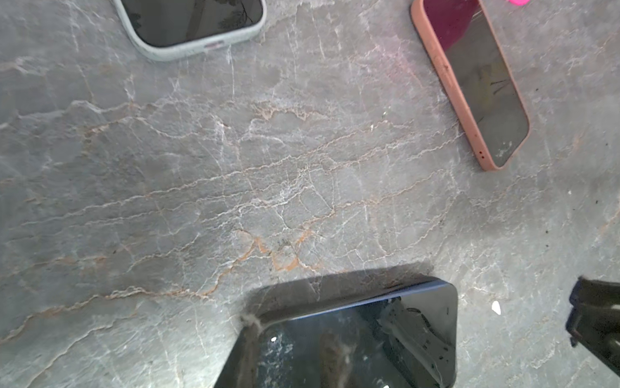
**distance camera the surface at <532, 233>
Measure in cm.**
roughly 27.9 centimetres

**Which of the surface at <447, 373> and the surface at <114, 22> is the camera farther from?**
the surface at <447, 373>

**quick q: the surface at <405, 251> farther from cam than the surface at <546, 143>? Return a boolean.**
false

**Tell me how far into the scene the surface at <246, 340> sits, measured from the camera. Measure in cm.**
roughly 8.4 centimetres

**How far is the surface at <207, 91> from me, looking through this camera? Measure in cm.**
roughly 14.5 centimetres

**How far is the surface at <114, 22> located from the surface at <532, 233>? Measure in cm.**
roughly 35.9 centimetres

